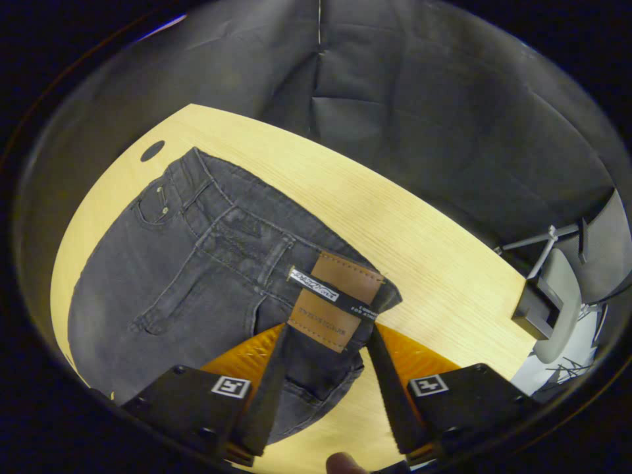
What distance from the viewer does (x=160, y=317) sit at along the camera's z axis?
0.456 feet

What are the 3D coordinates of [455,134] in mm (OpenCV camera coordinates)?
(491, -423, 547)

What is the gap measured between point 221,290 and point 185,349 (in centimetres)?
7.1

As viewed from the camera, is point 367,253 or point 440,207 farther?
point 440,207

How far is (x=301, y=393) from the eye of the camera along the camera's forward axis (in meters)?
0.11

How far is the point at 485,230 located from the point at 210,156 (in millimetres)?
1404

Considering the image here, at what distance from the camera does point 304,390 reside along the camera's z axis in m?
0.12

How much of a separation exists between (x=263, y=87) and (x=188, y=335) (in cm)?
63.7

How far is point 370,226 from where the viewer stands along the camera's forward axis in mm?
182

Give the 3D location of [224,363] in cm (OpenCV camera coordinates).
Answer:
(-4.8, 7.3, 8.3)

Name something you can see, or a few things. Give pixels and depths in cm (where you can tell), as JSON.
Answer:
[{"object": "grey chair", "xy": [570, 297]}, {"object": "wooden table", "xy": [432, 263], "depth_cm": 16.3}]

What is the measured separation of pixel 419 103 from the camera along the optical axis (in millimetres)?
506

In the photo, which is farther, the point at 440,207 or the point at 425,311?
the point at 440,207

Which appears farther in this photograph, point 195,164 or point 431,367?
point 195,164

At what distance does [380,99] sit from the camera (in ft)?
1.84

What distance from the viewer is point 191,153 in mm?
237

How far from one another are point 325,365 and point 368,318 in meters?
0.05

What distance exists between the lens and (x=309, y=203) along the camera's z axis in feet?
0.64
